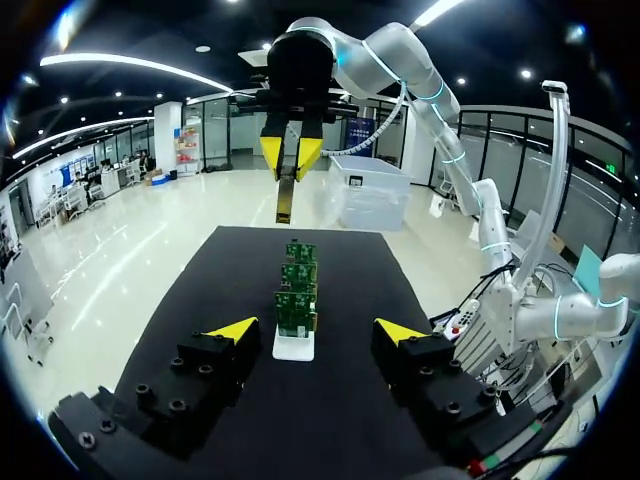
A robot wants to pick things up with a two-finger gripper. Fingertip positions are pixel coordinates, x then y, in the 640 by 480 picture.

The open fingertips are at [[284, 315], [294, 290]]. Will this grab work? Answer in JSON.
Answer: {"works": true}

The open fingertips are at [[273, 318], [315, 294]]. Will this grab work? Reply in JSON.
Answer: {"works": false, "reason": "slips"}

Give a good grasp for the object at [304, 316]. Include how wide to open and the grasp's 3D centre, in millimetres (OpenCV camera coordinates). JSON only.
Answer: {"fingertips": [[269, 303], [322, 303]], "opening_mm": 87, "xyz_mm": [-43, 99, 333]}

